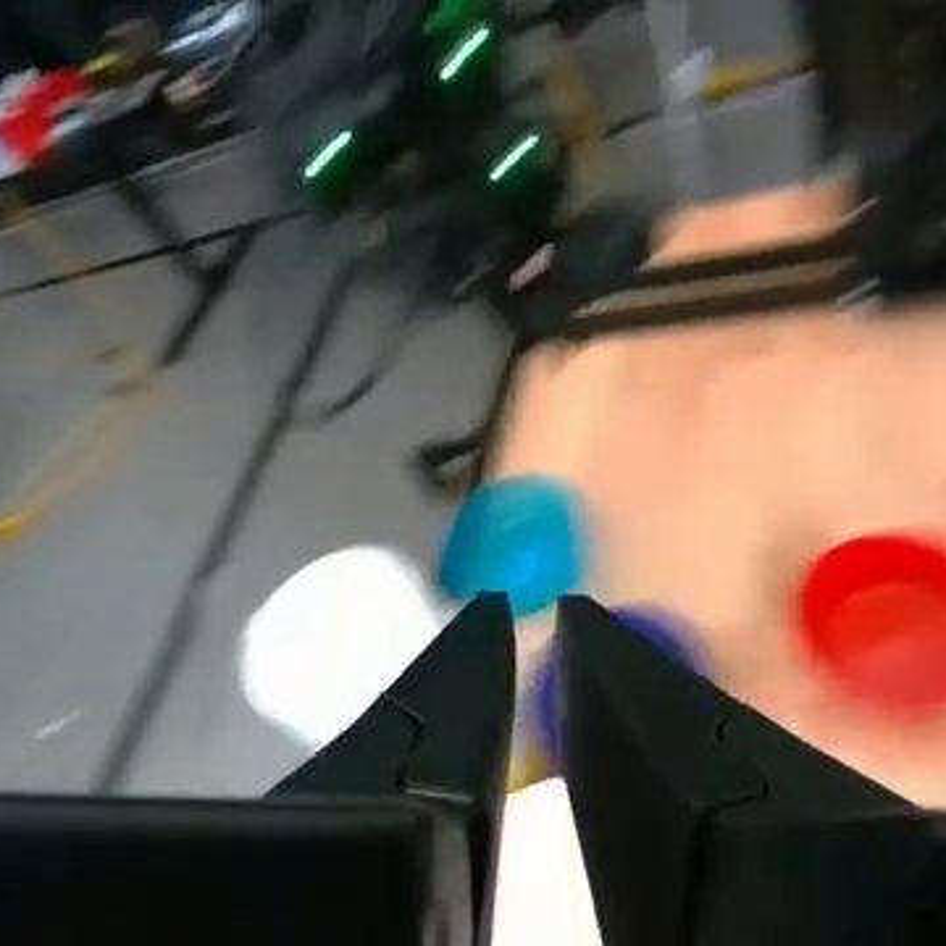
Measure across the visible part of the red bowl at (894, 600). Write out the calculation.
Real size ≈ 10.7 cm
Opposite edges: (898, 534), (898, 708)
Size in pixels = 708 - 534 = 174 px
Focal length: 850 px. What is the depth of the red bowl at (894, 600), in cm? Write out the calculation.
Depth = focal length · real size / size in pixels = 850 · 10.7 / 174 = 52.3 cm
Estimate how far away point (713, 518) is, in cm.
64.0
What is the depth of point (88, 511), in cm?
247.0
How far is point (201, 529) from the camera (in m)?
2.21
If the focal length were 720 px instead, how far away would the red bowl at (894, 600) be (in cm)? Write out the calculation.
Depth = focal length · real size / size in pixels = 720 · 10.7 / 174 = 44.3 cm
